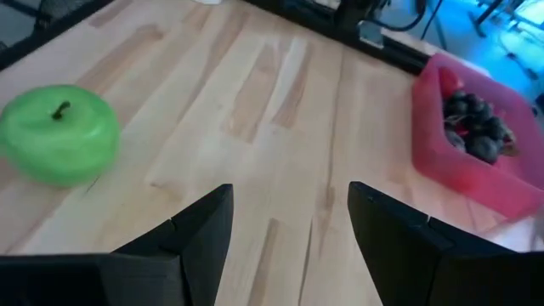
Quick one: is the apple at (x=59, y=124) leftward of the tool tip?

yes

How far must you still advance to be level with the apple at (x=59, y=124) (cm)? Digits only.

10.0

